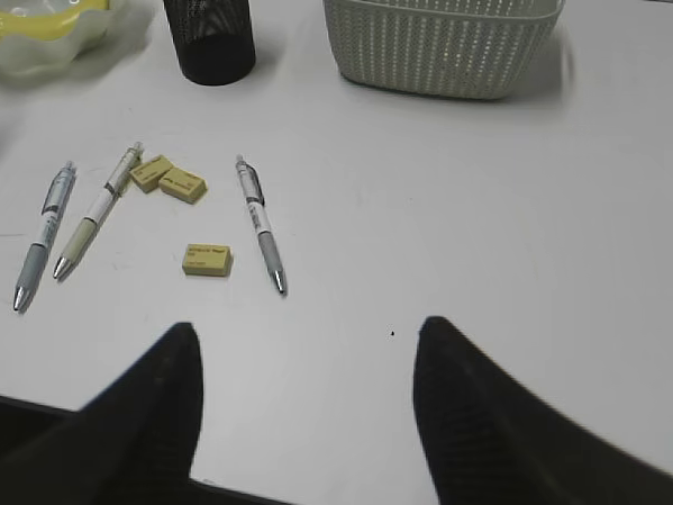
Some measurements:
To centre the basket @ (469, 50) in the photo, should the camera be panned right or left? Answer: Right
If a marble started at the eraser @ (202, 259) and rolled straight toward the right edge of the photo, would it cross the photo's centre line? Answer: Yes
